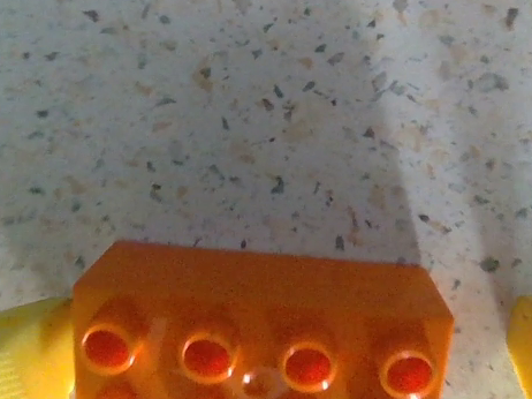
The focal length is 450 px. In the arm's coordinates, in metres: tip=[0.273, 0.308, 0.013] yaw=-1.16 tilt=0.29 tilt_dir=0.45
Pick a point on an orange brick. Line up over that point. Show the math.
Orange brick: pixel (192, 336)
Where the gripper would land: (295, 321)
Offset right in the picture ≈ -0.017 m
Offset up in the picture ≈ 0.009 m (as if seen from straight overhead; perspective puts the point's pixel below the landing spot)
Picture right, in the arm's axes = (cos(yaw), sin(yaw)) = (cos(-1.16), sin(-1.16)) = (0.399, -0.917)
Picture up, in the arm's axes = (-sin(yaw), cos(yaw)) = (0.917, 0.399)
Move = offset right · picture right + offset up · picture up = -0.017 · (0.399, -0.917) + 0.009 · (0.917, 0.399) = (0.001, 0.019) m
New position = tip + move = (0.273, 0.308) + (0.001, 0.019) = (0.274, 0.327) m
Length of the move = √(0.001² + 0.019²) = 0.019 m
Lined up already (within 0.02 m)? 0.019 < 0.02, so yes
